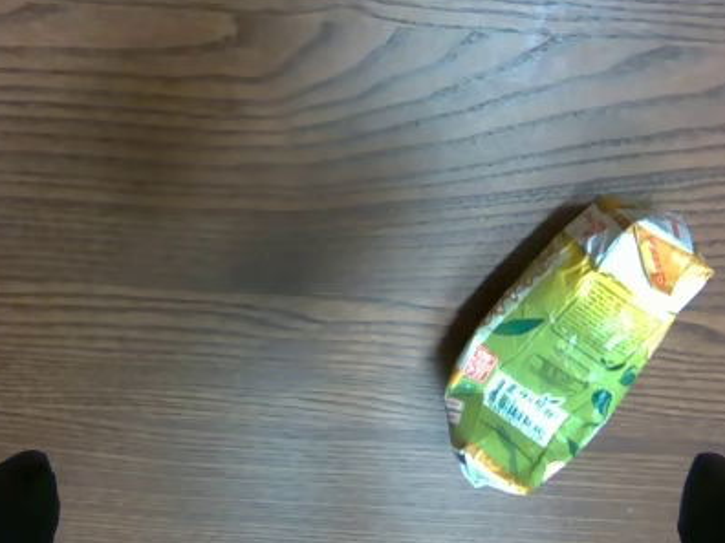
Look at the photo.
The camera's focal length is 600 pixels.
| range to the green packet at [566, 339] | 9.6 in |
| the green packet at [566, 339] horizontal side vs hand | Right |
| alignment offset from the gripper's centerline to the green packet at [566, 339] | Right 3.4 in, down 2.3 in |
